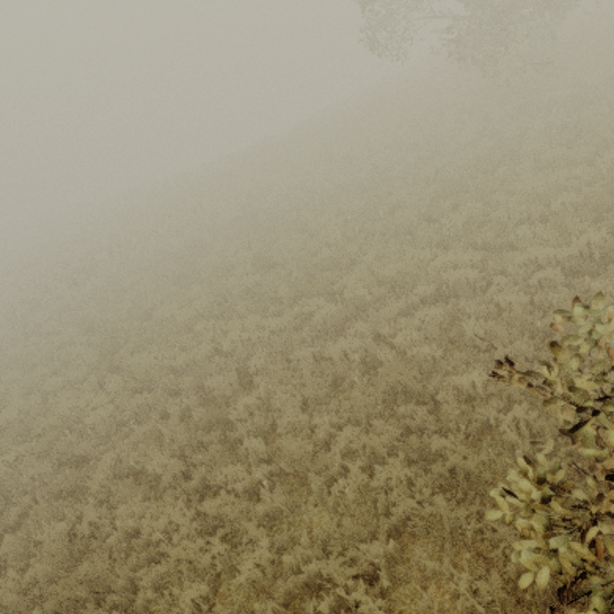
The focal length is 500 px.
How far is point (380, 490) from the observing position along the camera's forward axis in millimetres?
5815

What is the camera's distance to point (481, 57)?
1986 cm

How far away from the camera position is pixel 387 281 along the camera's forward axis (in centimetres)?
1062

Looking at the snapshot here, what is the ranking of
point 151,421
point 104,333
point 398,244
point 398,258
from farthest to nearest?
point 104,333 > point 398,244 > point 398,258 > point 151,421

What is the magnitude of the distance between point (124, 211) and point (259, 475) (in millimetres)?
34496

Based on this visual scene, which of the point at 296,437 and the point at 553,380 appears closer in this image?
the point at 553,380

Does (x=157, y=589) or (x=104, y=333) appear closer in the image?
(x=157, y=589)

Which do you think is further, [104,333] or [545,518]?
[104,333]

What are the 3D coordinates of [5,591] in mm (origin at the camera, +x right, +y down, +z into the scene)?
(-4084, 3859, 6573)

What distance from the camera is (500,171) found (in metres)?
13.1

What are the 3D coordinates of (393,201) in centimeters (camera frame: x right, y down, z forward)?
(248, -297, 1467)

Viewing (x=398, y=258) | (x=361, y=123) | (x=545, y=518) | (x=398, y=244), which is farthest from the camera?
(x=361, y=123)

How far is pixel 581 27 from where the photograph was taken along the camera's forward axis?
23978 millimetres

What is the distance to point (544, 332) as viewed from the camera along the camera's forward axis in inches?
288

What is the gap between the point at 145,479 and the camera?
846 centimetres

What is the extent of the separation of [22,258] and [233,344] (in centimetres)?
3323

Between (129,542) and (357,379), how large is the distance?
4189 mm

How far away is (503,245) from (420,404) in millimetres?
4364

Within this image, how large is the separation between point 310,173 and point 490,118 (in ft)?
27.0

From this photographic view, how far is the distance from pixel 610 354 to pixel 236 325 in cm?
897

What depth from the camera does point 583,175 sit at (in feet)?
36.3
